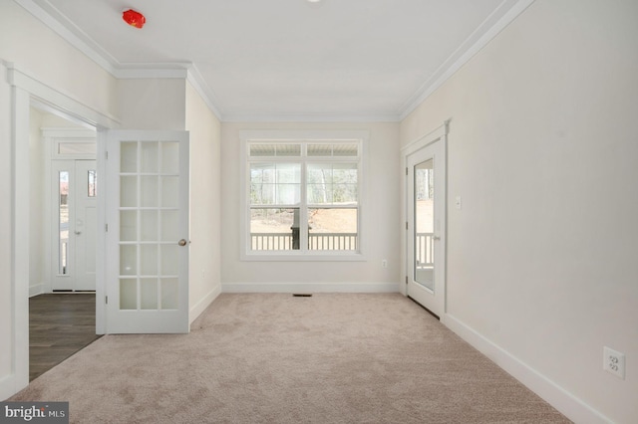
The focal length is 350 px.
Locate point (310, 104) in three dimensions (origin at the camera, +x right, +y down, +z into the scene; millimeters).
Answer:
(-117, -1498, 4852)

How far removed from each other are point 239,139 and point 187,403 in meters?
3.94

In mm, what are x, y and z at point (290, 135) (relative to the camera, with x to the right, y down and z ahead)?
(-435, -1169, 5367)

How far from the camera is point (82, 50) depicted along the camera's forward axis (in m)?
3.06

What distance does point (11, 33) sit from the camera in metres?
2.31

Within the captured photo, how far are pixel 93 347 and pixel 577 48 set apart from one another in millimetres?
4275

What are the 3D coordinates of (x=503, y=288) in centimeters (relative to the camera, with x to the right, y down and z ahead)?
(143, 59, 271)

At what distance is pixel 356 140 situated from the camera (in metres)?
5.49

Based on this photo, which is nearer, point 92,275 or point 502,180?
point 502,180

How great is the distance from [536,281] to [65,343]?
398 centimetres

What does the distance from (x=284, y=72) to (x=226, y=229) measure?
2607 mm

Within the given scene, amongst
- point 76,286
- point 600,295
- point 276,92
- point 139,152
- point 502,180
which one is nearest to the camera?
point 600,295

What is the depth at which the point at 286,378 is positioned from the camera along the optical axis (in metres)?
2.55

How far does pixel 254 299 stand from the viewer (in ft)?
16.1

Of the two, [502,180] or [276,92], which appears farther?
[276,92]

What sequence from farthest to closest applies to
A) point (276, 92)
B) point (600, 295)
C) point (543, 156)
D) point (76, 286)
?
point (76, 286), point (276, 92), point (543, 156), point (600, 295)

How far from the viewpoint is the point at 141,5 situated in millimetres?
2576

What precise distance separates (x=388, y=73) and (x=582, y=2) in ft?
6.68

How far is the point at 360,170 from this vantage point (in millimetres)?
5484

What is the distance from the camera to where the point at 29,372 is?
8.63 feet

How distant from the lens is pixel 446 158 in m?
3.76

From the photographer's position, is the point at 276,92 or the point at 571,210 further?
the point at 276,92

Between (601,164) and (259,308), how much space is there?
375 cm
